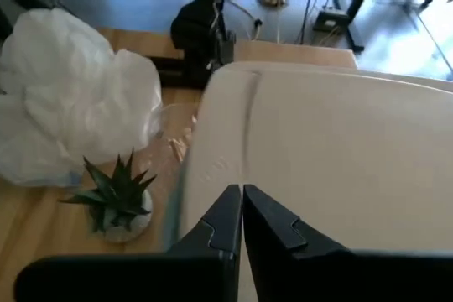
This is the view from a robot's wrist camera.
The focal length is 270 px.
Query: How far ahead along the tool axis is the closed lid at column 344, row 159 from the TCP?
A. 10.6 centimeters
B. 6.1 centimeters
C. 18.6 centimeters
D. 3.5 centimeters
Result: B. 6.1 centimeters
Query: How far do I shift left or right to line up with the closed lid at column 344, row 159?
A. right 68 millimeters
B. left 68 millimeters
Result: A. right 68 millimeters
